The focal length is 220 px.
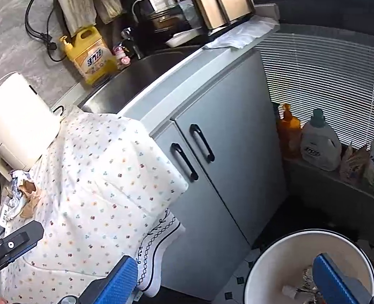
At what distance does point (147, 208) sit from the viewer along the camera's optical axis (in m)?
0.43

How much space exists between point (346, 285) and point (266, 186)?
81.5 cm

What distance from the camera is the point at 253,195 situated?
78.2 cm

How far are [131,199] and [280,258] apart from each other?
0.32m

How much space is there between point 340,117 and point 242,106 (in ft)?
1.25

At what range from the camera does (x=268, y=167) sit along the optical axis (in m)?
0.79

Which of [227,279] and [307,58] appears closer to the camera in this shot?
[307,58]

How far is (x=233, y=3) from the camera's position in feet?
1.60

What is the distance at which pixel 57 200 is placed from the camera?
343 mm

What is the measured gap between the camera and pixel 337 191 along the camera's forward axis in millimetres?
721

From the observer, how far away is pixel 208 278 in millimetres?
776

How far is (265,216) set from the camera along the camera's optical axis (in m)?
0.93

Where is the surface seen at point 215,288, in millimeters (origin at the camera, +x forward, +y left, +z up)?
(856, -114, -610)

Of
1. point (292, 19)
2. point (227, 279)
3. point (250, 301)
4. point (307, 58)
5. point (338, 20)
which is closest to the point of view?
point (250, 301)

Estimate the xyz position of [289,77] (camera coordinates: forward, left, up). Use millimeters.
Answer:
(710, -351, 281)

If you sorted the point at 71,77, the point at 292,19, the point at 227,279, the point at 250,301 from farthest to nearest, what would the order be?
the point at 227,279
the point at 71,77
the point at 292,19
the point at 250,301

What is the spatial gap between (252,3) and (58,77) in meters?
0.72

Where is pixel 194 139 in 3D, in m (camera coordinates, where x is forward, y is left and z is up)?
(0.509, -0.018, 0.029)

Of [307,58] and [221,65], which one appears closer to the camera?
[221,65]

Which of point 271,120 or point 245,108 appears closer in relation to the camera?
point 245,108

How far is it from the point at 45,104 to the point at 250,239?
97.5cm

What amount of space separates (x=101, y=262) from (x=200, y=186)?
313 mm

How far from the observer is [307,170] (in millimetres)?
780
